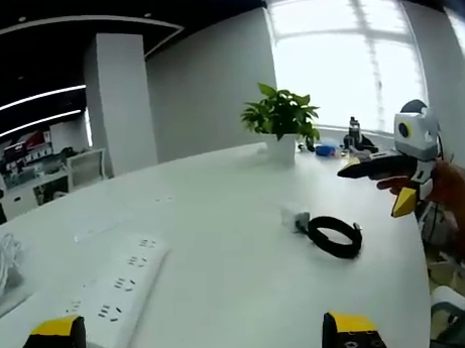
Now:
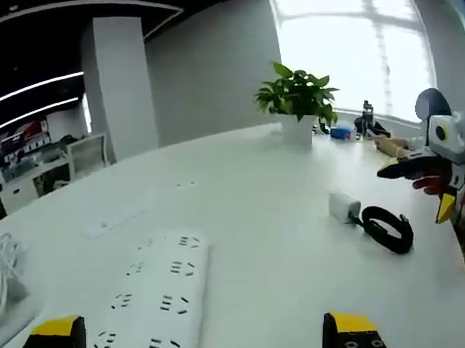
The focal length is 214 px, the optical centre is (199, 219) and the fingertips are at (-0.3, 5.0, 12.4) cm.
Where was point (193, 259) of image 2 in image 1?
[152, 259]
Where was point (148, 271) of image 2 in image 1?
[121, 269]
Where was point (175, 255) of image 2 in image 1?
[140, 255]
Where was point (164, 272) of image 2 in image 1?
[132, 270]
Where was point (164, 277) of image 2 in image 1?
[132, 274]
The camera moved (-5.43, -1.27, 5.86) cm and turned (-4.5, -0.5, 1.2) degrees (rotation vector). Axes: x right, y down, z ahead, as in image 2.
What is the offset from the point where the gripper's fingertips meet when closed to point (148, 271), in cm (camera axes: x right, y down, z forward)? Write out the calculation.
In image 1: (121, 269)
Lens distortion: too large to triangulate
Estimated depth ≈ 20.9 cm
Right of the camera ≈ -5.1 cm
Down from the camera ≈ 5.3 cm
Offset = (right, down, depth) - fingertips = (-5.1, 5.3, 20.9) - (-0.3, 5.0, 12.4) = (-4.8, 0.3, 8.5) cm
Would the fingertips close on that exact spot? no
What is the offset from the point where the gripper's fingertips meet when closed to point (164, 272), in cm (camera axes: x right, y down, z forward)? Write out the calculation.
In image 1: (132, 270)
Lens distortion: too large to triangulate
Estimated depth ≈ 20.7 cm
Right of the camera ≈ -3.5 cm
Down from the camera ≈ 5.3 cm
Offset = (right, down, depth) - fingertips = (-3.5, 5.3, 20.7) - (-0.3, 5.0, 12.4) = (-3.2, 0.3, 8.3) cm
Would the fingertips close on that exact spot? no
